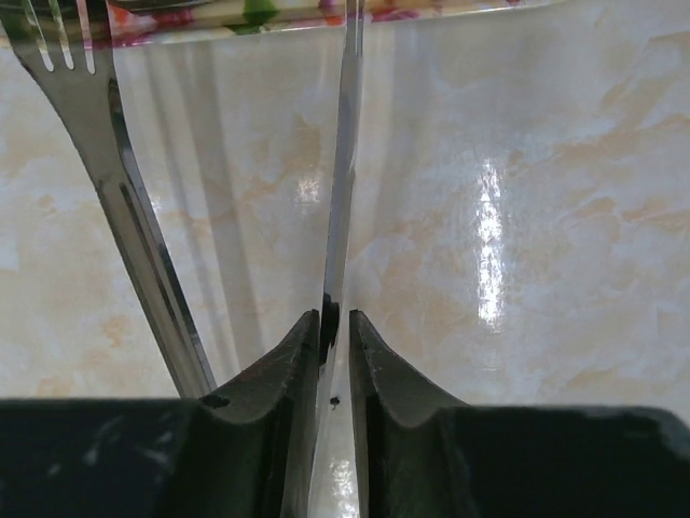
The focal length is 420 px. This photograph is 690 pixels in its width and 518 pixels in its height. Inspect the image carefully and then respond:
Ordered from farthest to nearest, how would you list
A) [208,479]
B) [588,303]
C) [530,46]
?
[588,303]
[530,46]
[208,479]

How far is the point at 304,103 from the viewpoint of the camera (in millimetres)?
154

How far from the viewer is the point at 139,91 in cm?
15.7

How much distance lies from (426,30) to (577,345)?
5.25 inches

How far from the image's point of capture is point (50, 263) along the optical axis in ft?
0.578

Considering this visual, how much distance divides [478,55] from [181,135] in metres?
0.112

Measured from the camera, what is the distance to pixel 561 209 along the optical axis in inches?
6.17

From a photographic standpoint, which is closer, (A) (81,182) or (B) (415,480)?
(B) (415,480)

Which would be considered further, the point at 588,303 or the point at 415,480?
the point at 588,303

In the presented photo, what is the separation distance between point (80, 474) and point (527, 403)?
7.10 inches

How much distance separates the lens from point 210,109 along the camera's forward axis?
0.157 metres

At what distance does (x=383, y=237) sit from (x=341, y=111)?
4.9 cm

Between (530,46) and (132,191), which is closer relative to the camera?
(530,46)

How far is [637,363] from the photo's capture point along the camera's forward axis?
16.9cm

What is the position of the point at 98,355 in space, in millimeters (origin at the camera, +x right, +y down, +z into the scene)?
(-109, 41, 185)

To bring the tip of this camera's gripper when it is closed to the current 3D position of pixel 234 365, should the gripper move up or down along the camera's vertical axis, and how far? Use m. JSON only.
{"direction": "down", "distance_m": 0.024}

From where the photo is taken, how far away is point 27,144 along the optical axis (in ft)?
0.539

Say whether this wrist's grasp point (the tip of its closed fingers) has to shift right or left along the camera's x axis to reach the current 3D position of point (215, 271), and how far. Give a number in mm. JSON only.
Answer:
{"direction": "left", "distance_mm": 49}

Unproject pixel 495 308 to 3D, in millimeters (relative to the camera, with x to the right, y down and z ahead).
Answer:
(60, 18, 167)

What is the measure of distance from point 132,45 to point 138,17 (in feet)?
0.034

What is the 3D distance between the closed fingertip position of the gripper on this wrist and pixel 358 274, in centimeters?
2.6

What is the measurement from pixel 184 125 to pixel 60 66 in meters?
0.049

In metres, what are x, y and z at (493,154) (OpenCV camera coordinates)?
(0.054, -0.039, 0.154)

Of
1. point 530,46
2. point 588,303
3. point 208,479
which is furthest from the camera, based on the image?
point 588,303

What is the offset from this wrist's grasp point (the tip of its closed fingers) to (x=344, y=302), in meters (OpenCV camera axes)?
(0.004, -0.004, 0.022)

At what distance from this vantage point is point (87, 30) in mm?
149

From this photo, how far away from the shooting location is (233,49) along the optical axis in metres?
0.151
